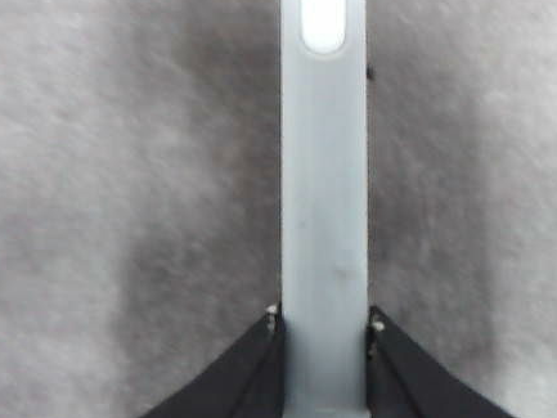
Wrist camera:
Q: Verify: point (162, 288) has smaller depth from the camera than point (319, 149). Reply YES or NO.
A: NO
Q: What's the camera's distance to point (224, 288)? Round it. Use a full sentence.
A: Along the camera's viewing axis, point (224, 288) is 6 in out.
Q: I need to know: is point (363, 211) nearer the camera than point (409, 129) is? Reply YES or NO.
A: YES
